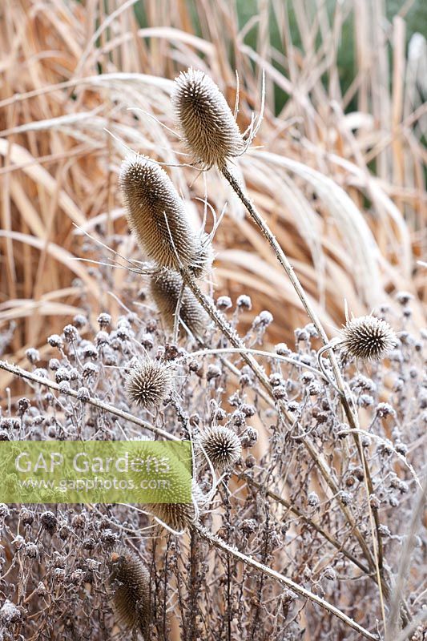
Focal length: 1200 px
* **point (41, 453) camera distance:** 0.810 m
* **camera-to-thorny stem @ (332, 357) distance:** 0.725 m
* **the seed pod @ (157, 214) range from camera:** 0.729 m
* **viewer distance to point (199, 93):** 0.714 m
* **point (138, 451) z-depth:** 0.678 m
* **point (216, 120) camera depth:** 0.715 m
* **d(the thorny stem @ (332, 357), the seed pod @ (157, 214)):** 0.137 m
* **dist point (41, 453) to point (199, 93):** 0.266 m
